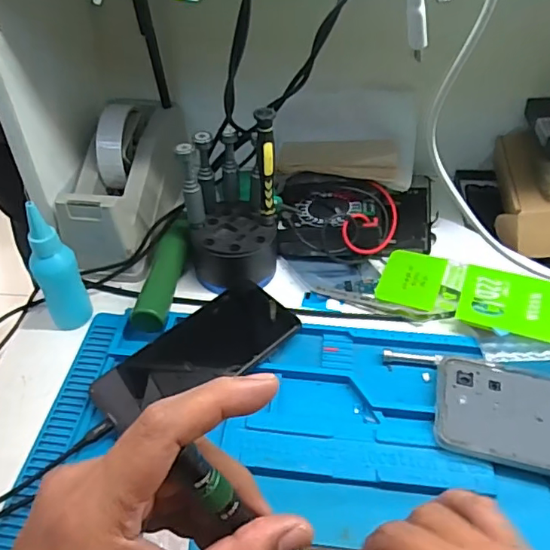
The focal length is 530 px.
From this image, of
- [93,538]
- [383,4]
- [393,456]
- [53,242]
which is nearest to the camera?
[93,538]

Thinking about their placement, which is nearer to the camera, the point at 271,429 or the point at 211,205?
the point at 271,429

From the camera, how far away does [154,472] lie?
0.200 metres

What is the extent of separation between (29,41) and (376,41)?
327mm

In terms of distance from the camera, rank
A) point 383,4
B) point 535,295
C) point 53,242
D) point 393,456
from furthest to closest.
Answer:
point 383,4 > point 535,295 > point 53,242 > point 393,456

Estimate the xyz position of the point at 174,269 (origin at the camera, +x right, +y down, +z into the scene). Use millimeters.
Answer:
(-91, -5, 479)

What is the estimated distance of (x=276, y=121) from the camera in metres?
0.582

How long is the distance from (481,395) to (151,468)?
0.941 feet

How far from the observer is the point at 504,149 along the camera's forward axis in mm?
571

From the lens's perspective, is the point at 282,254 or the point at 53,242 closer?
the point at 53,242

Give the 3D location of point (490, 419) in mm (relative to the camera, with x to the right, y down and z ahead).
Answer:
(157, 105, 387)

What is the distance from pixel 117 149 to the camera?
0.504 metres

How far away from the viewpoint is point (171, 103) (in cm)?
58.0

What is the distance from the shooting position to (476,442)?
0.372 meters

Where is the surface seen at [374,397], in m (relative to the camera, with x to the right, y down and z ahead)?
(0.077, 0.095, 0.411)

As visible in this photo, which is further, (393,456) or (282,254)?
(282,254)

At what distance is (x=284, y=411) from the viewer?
15.86 inches

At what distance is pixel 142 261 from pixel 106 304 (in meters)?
0.054

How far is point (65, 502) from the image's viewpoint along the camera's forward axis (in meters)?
0.195

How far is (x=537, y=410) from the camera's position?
15.36 inches

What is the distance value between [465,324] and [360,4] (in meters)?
0.327

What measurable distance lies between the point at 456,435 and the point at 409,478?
0.048 metres

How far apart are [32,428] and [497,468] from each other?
33.6 cm
